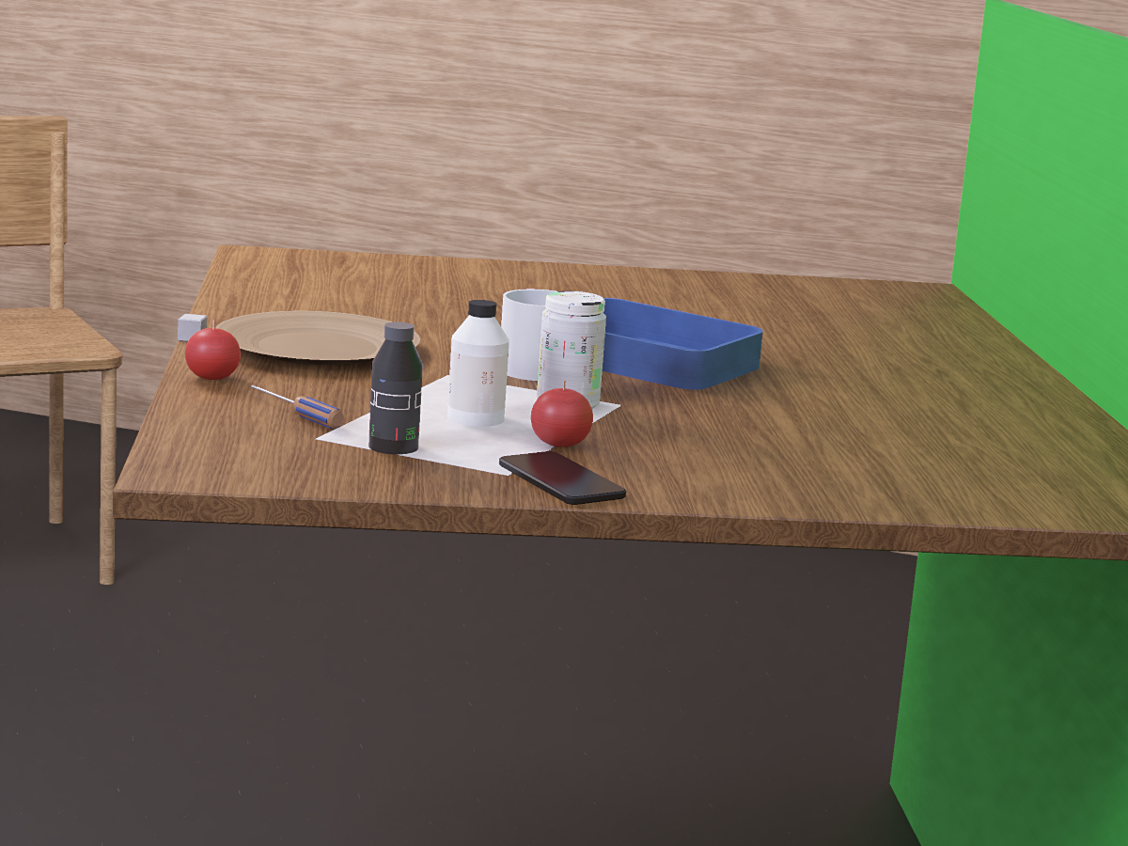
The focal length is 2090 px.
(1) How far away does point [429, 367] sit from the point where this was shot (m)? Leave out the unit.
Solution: 2.48
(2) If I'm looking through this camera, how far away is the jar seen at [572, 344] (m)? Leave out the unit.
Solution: 2.30
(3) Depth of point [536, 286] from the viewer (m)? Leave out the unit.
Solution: 2.96
